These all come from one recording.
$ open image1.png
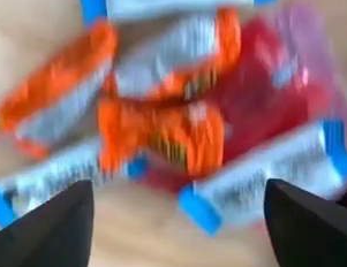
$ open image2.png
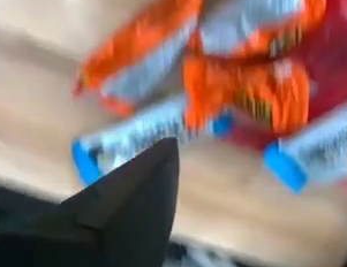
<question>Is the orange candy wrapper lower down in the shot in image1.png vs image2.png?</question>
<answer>Yes.</answer>
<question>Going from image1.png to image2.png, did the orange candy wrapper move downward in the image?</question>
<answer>No.</answer>
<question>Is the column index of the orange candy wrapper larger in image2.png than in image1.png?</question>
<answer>Yes.</answer>
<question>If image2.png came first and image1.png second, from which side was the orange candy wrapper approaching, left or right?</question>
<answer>Right.</answer>
